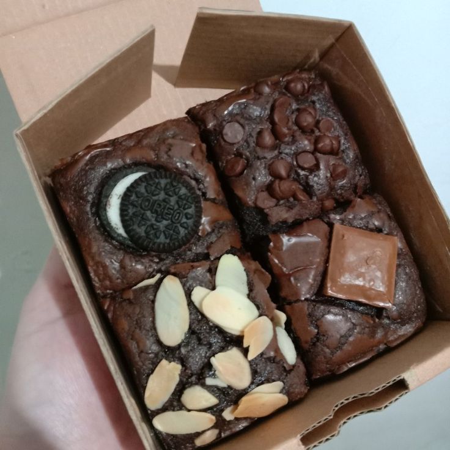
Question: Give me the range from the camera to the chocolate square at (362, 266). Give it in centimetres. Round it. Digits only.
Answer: 24

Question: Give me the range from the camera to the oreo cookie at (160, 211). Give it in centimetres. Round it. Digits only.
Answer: 23

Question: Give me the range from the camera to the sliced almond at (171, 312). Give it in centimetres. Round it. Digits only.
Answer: 22

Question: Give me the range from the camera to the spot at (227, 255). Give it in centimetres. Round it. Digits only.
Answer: 23

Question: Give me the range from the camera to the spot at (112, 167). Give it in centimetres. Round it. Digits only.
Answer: 23

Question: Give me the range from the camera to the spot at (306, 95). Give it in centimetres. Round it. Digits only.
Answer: 25

